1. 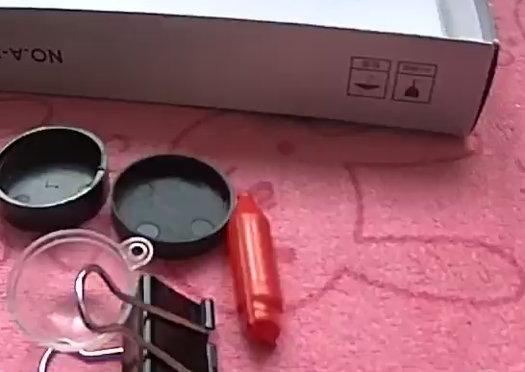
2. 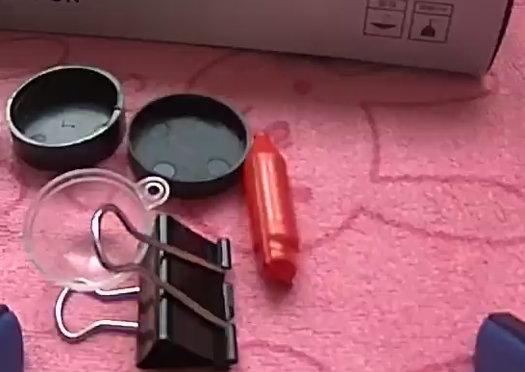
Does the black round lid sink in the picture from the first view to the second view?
no
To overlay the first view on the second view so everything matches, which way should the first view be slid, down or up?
up
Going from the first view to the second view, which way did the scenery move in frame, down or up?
up
